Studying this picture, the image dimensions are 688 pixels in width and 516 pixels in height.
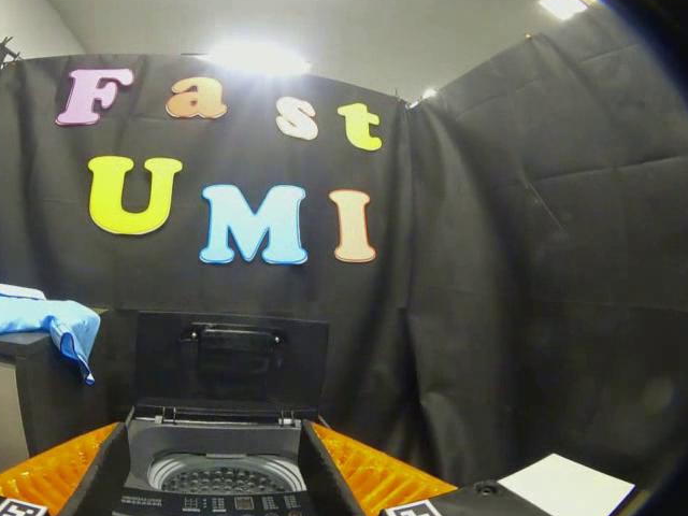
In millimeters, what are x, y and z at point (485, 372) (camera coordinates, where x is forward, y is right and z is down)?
(1027, 487, 391)

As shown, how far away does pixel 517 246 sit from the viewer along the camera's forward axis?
1.007 metres

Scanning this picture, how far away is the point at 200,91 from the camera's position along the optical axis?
117.8cm

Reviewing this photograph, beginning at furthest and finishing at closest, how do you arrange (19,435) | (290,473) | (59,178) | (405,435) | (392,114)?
(392,114), (405,435), (59,178), (290,473), (19,435)

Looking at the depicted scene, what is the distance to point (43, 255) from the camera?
80.0 cm

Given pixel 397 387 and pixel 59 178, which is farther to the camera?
pixel 397 387

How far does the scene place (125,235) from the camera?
0.966 m

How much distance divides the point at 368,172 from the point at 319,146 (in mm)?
220

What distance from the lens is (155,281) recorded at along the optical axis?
985 mm

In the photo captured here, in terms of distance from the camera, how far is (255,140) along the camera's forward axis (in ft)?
3.982

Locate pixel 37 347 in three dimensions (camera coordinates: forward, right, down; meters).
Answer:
(0.232, -0.288, 0.097)

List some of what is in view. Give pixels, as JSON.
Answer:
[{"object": "white sheet", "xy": [568, 489]}]

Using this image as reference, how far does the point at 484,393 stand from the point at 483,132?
97.8 cm

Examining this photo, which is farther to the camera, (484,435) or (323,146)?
(323,146)

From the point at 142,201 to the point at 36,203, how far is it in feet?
1.220

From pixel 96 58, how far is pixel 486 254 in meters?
1.716

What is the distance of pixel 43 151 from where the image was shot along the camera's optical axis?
82.3 centimetres

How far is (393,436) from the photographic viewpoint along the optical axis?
3.976 ft
